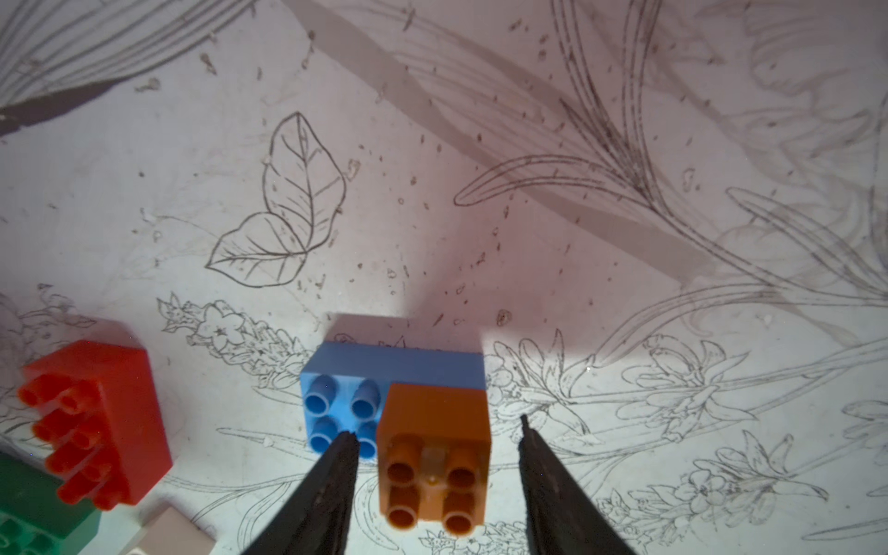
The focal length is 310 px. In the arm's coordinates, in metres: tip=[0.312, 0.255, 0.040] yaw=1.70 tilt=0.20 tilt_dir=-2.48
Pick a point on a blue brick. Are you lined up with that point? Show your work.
Blue brick: at (384, 364)
Where the gripper would land: (438, 449)
Error right in the picture ≈ -0.022 m
Error up in the picture ≈ 0.014 m
Picture right, in the arm's axes = (cos(yaw), sin(yaw)) = (cos(1.70), sin(1.70)) = (-0.129, 0.992)
Picture up, in the arm's axes = (-sin(yaw), cos(yaw)) = (-0.992, -0.129)
Move = error right × picture right + error up × picture up = -0.022 × (-0.129, 0.992) + 0.014 × (-0.992, -0.129) = (-0.011, -0.024) m
Goal = tip + move = (0.312, 0.255) + (-0.011, -0.024) = (0.301, 0.231) m
Length of the move = √((-0.011)² + (-0.024)²) = 0.026 m
Lined up (within 0.02 m)? 0.026 ≥ 0.02, so no
